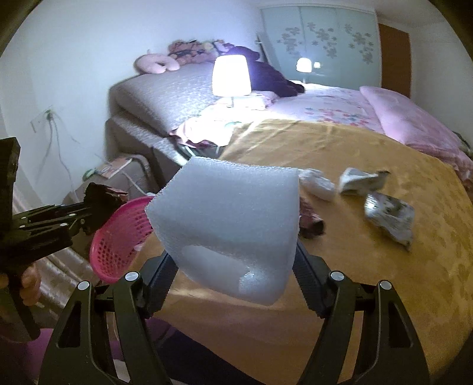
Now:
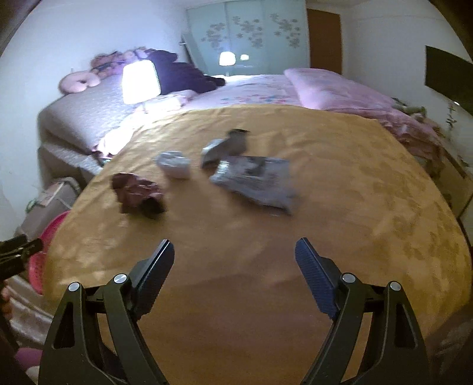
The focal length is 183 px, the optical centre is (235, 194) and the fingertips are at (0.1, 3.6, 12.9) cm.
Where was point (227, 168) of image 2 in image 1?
[376, 205]
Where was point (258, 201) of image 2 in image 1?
[395, 238]
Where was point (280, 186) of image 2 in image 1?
[410, 229]
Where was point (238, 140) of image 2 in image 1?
[382, 179]
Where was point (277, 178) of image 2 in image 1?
[410, 222]
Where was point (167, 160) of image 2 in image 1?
[321, 181]
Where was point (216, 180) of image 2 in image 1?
[371, 214]
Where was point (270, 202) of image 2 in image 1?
[401, 240]
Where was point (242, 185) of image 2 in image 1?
[386, 222]
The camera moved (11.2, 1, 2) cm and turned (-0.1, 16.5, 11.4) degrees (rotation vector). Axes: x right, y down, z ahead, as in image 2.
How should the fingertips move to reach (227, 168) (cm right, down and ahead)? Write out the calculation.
In image 1: (376, 205)
Lens distortion: too large to triangulate
Estimated depth ≈ 17.8 cm
Right of the camera = (x - centre x) × depth / focal length = (227 - 235) × 17.8 / 183 = -0.8 cm
Down from the camera = (y - centre y) × depth / focal length = (168 - 194) × 17.8 / 183 = -2.5 cm
From the fingertips = (right, down, depth) - fingertips = (-0.8, -2.5, 17.8) - (0.1, 3.6, 12.9) = (-0.9, -6.1, 4.9) cm
Between the fingers? no
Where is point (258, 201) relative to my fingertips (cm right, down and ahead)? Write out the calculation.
In image 1: (395, 238)
Lens distortion: too large to triangulate
Estimated depth ≈ 16.3 cm
Right of the camera = (x - centre x) × depth / focal length = (258 - 235) × 16.3 / 183 = 2.0 cm
Down from the camera = (y - centre y) × depth / focal length = (201 - 194) × 16.3 / 183 = 0.6 cm
From the fingertips = (right, down, depth) - fingertips = (2.0, 0.6, 16.3) - (0.1, 3.6, 12.9) = (1.9, -3.0, 3.4) cm
Between the fingers? no
